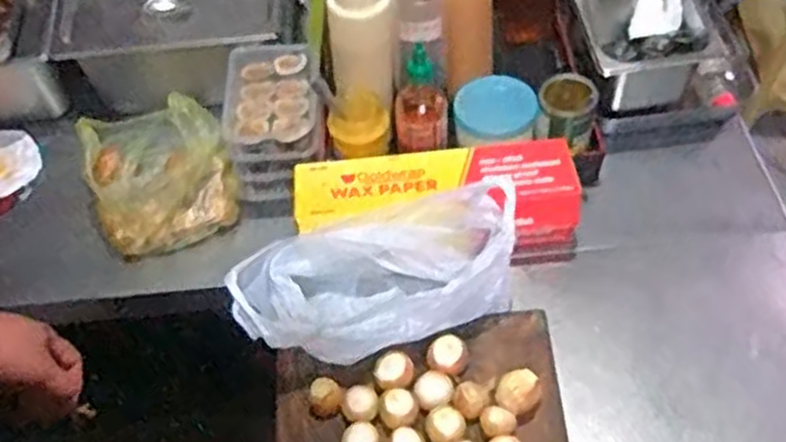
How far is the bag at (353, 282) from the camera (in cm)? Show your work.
Edge pixels: (234, 320), (515, 236)
Physical span ~ 32.9 cm
Span in the image = sqrt((515 - 234)**2 + (320 - 236)**2) = 293 px
Focal length ~ 780 px
Distance from the camera = focal length * physical span / span in the image = 780 * 32.9 / 293 = 87.6 cm
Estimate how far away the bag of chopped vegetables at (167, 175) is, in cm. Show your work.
Edge pixels: (139, 115), (177, 251)
Physical span ~ 18.8 cm
Span in the image = sqrt((177 - 139)**2 + (251 - 115)**2) = 141 px
Distance from the camera = focal length * physical span / span in the image = 780 * 18.8 / 141 = 104.0 cm
